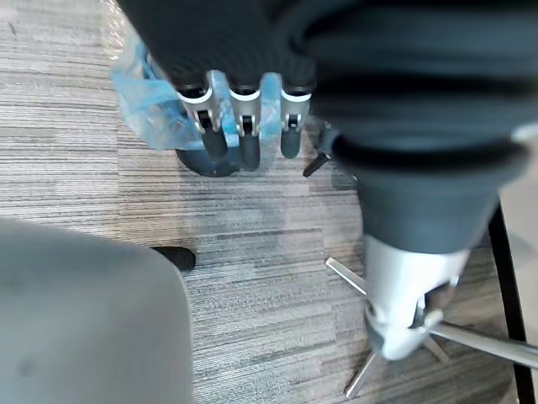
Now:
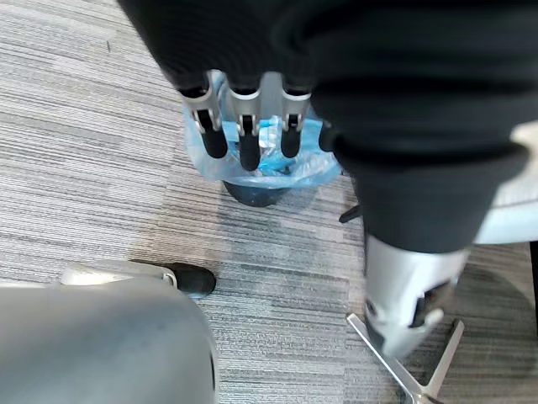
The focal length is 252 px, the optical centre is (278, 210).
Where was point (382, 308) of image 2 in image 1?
on the gripper
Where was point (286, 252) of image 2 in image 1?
[258, 216]
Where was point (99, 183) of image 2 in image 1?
[44, 183]
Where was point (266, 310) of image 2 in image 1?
[251, 273]
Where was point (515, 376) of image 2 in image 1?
[477, 280]
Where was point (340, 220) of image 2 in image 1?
[304, 175]
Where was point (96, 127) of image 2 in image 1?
[23, 123]
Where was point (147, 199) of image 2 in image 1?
[101, 189]
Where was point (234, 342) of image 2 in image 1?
[226, 307]
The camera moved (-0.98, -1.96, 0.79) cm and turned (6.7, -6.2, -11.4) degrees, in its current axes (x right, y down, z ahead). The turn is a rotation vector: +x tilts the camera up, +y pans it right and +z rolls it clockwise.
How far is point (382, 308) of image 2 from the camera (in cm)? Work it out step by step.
Match in image 1: it moves with the camera, so can't triangulate
Depth by eye: about 8.0 cm
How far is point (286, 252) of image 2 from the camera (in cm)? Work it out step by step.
Match in image 1: (258, 216)
Lens distortion: small
With the camera's turn undone = (258, 216) rotated by (-6.7, 6.2, 11.4) degrees = (281, 244)
Parallax in y = 244 - 252 = -8 px, too small to triangulate
Depth by eye: about 59.5 cm
